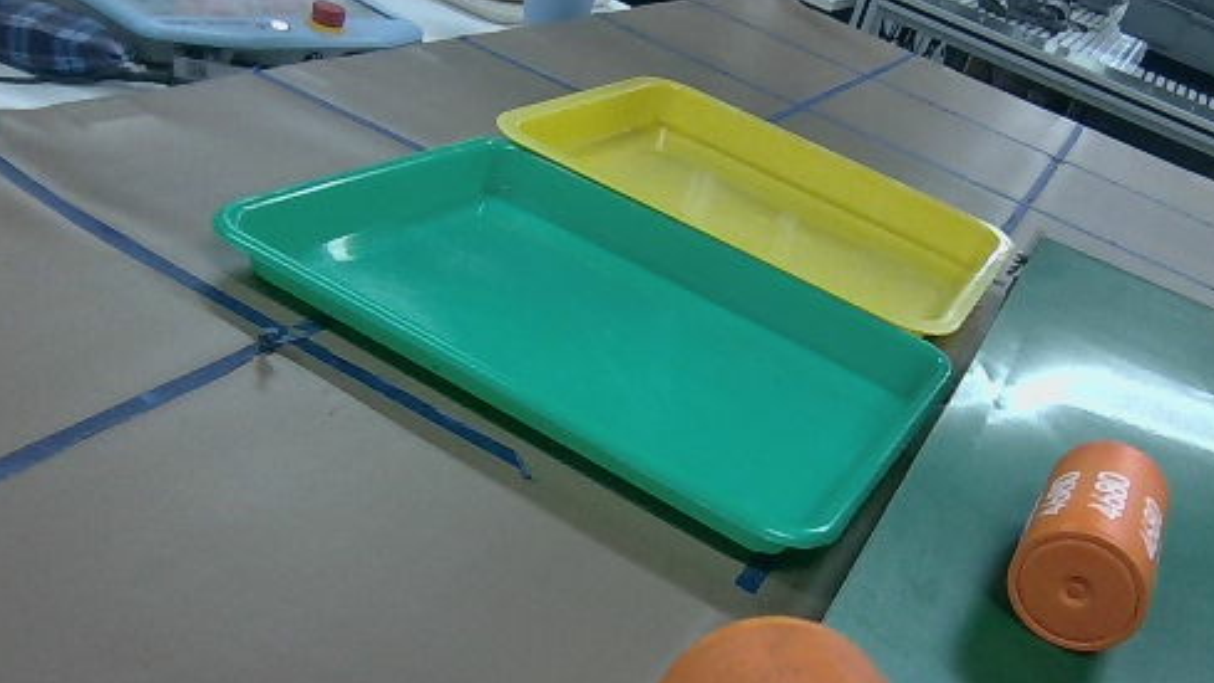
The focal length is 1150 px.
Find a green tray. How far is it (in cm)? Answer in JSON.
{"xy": [721, 383], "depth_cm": 60.1}
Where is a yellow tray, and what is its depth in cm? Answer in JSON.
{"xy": [716, 167], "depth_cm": 90.3}
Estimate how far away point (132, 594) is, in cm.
36.8
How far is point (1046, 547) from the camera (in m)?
0.372
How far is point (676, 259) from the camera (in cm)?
69.9
